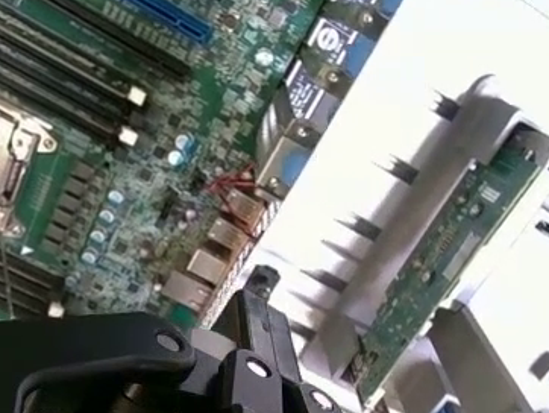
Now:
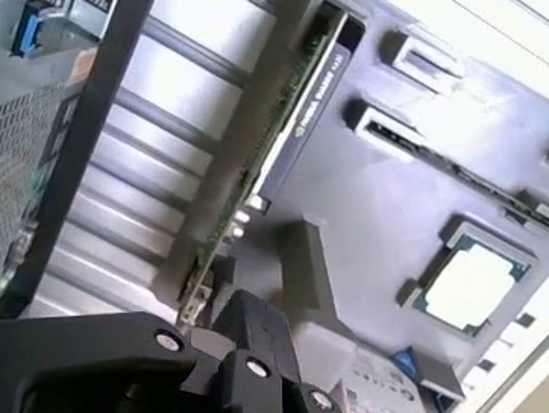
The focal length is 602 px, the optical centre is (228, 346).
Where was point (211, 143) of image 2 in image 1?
[374, 231]
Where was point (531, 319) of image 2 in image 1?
out of view
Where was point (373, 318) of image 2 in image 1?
hidden
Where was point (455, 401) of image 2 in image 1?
out of view
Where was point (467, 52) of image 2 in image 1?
out of view
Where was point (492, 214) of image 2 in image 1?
out of view
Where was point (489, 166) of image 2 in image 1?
out of view
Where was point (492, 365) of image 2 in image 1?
out of view
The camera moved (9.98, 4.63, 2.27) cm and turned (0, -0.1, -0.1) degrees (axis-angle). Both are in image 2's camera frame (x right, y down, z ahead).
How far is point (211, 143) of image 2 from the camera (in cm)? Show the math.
Same point in image 1: (374, 231)
Lens distortion: small
With the camera's turn undone = (374, 231) rotated by (0, 0.1, 0.1) degrees = (375, 231)
Parallax in x = 375 − 211 = 164 px
Pixels from centre = 375 − 228 = 147 px
Depth = (focal length × move right − pixels from centre × move ahead) ÷ parallax = (602 × 9.98 − 147 × 2.27) ÷ 164 = (6007.96 − 333.69) ÷ 164 = 5674.27 ÷ 164 = 34.6 cm
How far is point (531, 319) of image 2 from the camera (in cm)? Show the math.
Same point in image 1: out of view, so can't triangulate
Depth ≈ 39.1 cm
